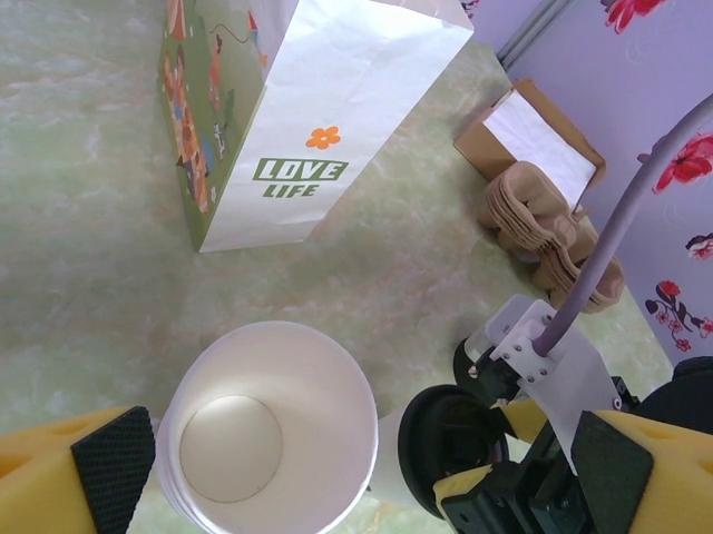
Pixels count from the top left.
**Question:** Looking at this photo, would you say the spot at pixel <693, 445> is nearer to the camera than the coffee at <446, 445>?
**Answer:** Yep.

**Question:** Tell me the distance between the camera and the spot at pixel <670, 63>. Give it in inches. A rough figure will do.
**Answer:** 27 in.

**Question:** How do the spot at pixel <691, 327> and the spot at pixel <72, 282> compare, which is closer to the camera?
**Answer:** The spot at pixel <72, 282>.

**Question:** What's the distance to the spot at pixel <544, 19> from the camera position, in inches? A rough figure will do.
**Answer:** 32 in.

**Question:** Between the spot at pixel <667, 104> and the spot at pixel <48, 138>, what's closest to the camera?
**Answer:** The spot at pixel <48, 138>.

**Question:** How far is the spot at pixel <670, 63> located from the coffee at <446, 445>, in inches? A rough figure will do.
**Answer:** 28 in.

